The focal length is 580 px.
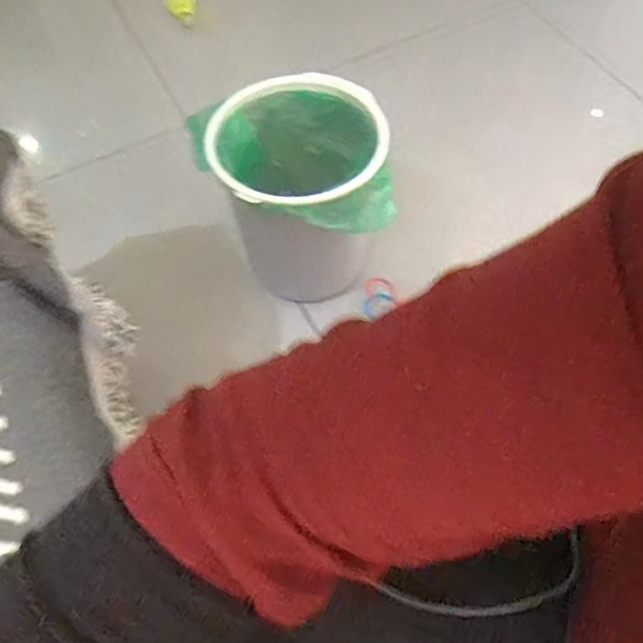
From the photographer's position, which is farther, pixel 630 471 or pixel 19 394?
pixel 19 394

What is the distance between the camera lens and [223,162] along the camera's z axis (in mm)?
777

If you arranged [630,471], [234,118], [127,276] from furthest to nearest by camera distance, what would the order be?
[127,276]
[234,118]
[630,471]

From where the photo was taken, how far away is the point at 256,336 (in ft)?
3.020

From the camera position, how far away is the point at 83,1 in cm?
123.0

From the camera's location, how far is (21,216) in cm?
49.1

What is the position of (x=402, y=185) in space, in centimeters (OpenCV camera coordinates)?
(15.7, -26.3, 112.8)

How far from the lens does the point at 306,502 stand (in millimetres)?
189

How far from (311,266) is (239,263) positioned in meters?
0.119

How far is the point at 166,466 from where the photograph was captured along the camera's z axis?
7.97 inches

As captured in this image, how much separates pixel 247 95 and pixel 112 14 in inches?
25.62

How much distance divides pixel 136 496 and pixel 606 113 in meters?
1.463

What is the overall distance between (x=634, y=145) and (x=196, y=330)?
117.8 centimetres

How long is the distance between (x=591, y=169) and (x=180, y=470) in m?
1.617

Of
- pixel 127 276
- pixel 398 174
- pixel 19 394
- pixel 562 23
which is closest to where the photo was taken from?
pixel 19 394

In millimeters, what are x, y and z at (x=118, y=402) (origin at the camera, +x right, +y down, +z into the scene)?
(-193, 77, 554)

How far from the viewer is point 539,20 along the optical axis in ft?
4.430

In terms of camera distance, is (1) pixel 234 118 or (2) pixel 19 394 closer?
(2) pixel 19 394

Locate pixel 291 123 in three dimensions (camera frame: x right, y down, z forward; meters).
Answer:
(-0.044, -0.287, 0.847)

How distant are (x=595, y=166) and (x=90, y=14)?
1.274 metres

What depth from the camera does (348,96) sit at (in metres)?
0.789

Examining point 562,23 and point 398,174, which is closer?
point 398,174

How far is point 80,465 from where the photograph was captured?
432 millimetres
